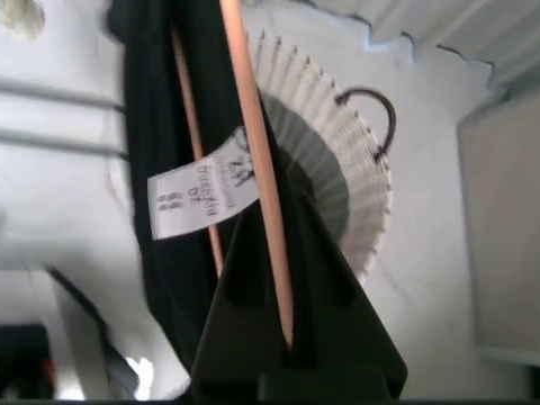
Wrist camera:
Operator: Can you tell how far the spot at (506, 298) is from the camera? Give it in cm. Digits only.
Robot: 118.2
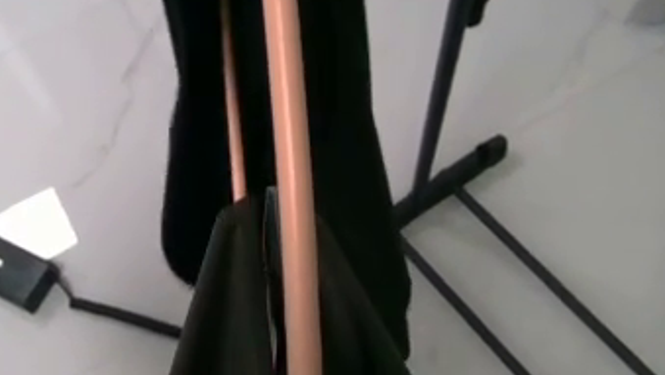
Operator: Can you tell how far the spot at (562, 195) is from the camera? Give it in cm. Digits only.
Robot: 120.9
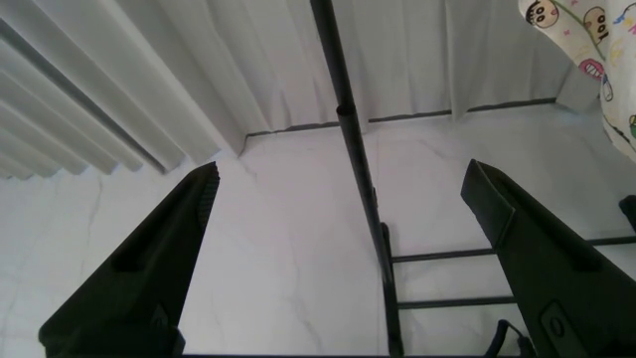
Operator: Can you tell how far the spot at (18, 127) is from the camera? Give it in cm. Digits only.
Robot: 139.1
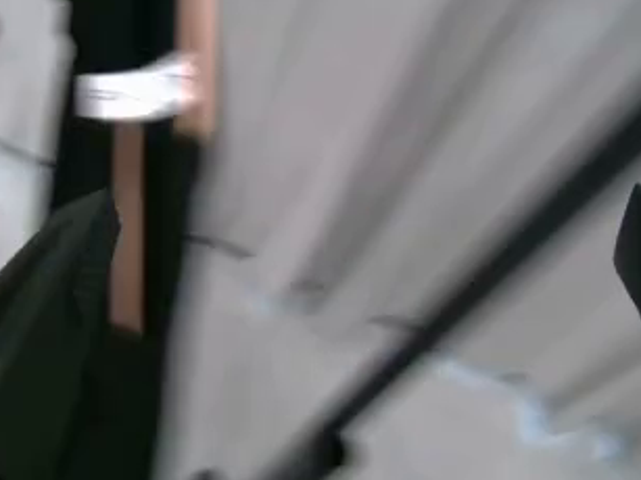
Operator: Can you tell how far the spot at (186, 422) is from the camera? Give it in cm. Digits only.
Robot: 117.6
